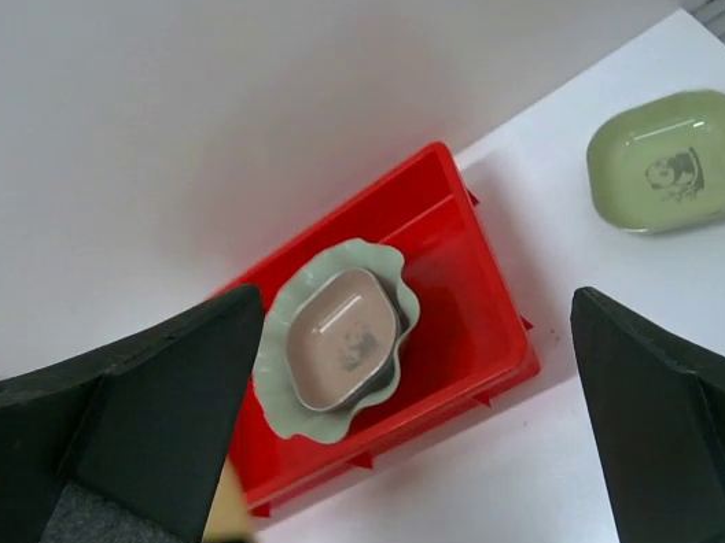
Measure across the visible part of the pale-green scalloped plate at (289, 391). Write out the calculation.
Actual size ≈ 21.5 cm
Edge pixels: (306, 436), (364, 241)
Apparent size = √((364 − 306)² + (436 − 241)²) = 203 px
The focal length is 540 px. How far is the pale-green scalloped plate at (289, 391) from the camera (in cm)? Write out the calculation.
Depth = focal length × actual size / apparent size = 540 × 21.5 / 203 = 57.2 cm
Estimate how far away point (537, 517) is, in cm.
44.6
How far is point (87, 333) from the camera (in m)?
0.791
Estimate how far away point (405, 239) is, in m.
0.679
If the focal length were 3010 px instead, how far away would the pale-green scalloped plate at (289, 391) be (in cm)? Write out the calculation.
Depth = focal length × actual size / apparent size = 3010 × 21.5 / 203 = 318.8 cm
